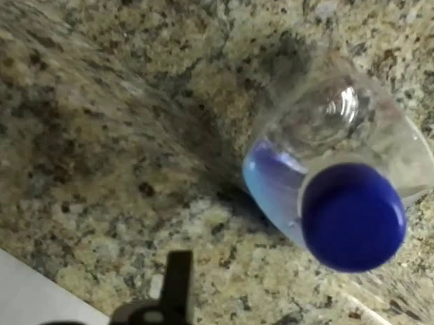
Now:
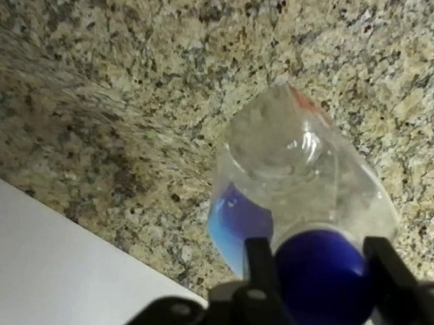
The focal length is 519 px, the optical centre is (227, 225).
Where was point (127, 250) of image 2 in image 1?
[49, 273]
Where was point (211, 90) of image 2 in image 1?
[211, 17]
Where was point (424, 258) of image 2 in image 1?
out of view
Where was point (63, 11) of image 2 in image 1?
out of view
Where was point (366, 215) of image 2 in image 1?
moved
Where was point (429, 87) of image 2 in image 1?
out of view
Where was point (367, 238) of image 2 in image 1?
moved
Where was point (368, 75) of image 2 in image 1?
out of view
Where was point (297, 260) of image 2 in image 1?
moved
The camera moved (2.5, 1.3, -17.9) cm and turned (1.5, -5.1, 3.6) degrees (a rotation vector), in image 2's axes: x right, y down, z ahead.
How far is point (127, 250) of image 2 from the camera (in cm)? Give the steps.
Match in image 1: (49, 273)
Lens distortion: small
With the camera's turn undone = (49, 273) rotated by (-1.5, 5.1, -3.6) degrees = (102, 295)
Shift in y = 295 - 250 = 45 px
Pixels from centre = 295 - 225 = 70 px
Depth = (focal length · move down - pixels from centre · move ahead) / shift = (519 · 1.3 - 70 · (-17.9)) / 45 = (674.7 - (-1253)) / 45 = 1927.7 / 45 = 42.8 cm
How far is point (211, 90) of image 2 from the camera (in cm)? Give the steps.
Match in image 1: (211, 17)
Lens distortion: small
With the camera's turn undone = (211, 17) rotated by (-1.5, 5.1, -3.6) degrees = (245, 33)
Shift in y = 33 - 90 = -57 px
Pixels from centre = 33 - 225 = -192 px
Depth = (focal length · move down - pixels from centre · move ahead) / shift = (519 · 1.3 - (-192) · (-17.9)) / (-57) = (674.7 - 3436.8) / (-57) = -2762.1 / (-57) = 48.5 cm
